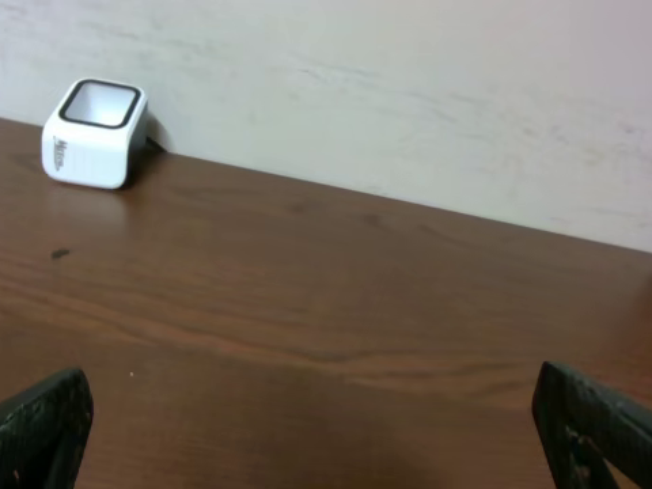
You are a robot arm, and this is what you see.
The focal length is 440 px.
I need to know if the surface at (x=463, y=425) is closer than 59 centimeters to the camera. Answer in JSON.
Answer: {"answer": true}
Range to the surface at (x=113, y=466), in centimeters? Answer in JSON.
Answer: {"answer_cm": 23.0}
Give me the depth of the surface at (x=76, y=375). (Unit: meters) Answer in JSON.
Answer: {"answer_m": 0.087}
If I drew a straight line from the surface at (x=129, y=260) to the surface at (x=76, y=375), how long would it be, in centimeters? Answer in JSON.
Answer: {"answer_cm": 31.8}
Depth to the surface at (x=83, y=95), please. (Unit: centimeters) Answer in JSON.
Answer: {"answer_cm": 48.5}
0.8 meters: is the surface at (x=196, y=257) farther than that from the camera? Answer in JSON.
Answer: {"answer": false}
